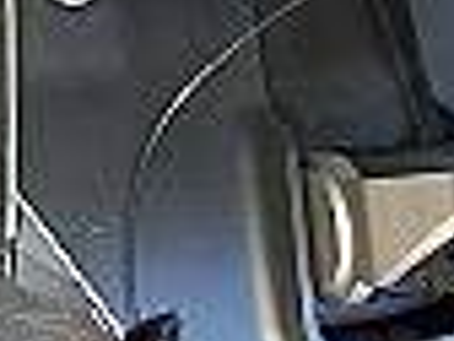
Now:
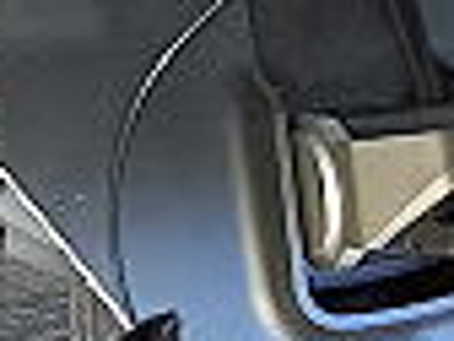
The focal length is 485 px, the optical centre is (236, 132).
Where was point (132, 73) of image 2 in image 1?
[150, 109]
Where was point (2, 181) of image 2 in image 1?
[22, 212]
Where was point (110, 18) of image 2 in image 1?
[131, 56]
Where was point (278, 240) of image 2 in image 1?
[289, 275]
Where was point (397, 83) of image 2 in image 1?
[400, 125]
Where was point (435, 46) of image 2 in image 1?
[435, 90]
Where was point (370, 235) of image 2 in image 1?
[381, 272]
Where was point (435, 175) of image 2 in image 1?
[446, 213]
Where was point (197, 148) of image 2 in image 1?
[211, 183]
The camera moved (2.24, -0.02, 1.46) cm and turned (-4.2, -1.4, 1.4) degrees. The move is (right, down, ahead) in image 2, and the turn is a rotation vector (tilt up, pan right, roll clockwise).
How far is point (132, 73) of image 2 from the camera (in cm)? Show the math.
Same point in image 1: (150, 109)
Lens distortion: small
With the camera's turn undone = (150, 109) rotated by (4.2, 1.4, -1.4) degrees = (161, 75)
Disparity in x = 161 - 132 = 29 px
Pixels from centre = 161 - 236 = -75 px
Depth = (focal length × move right - pixels from centre × move ahead) / disparity = (485 × 2.24 - (-75) × 1.46) / 29 = (1086.4 - (-109.5)) / 29 = 1195.9 / 29 = 41.2 cm
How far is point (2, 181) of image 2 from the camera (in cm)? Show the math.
Same point in image 1: (22, 212)
Lens distortion: small
With the camera's turn undone = (22, 212) rotated by (4.2, 1.4, -1.4) degrees = (40, 180)
Disparity in x = 40 - 2 = 38 px
Pixels from centre = 40 - 236 = -196 px
Depth = (focal length × move right - pixels from centre × move ahead) / disparity = (485 × 2.24 - (-196) × 1.46) / 38 = (1086.4 - (-286.16)) / 38 = 1372.56 / 38 = 36.1 cm
